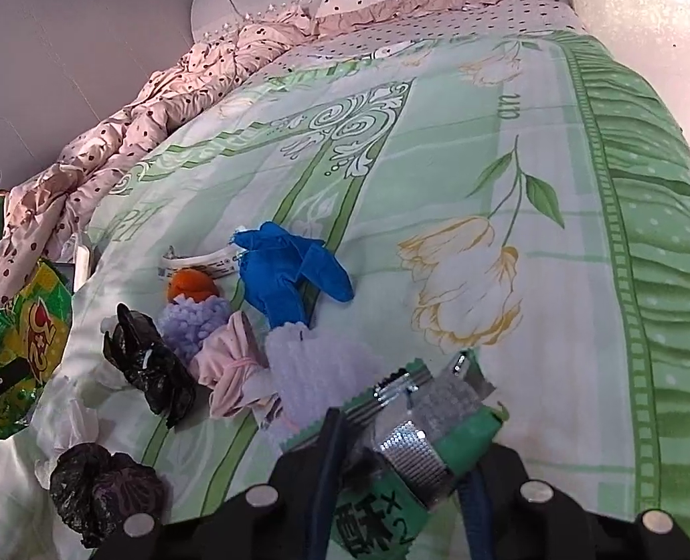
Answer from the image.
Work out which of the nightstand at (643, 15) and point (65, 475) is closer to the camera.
Point (65, 475).
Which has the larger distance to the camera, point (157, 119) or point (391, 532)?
Point (157, 119).
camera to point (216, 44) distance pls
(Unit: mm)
Approx. 1636 mm.
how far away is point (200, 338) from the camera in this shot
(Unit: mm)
Approx. 289 mm.
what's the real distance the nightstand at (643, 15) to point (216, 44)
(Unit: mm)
Approx. 1700 mm.
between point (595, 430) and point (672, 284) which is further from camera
Point (672, 284).
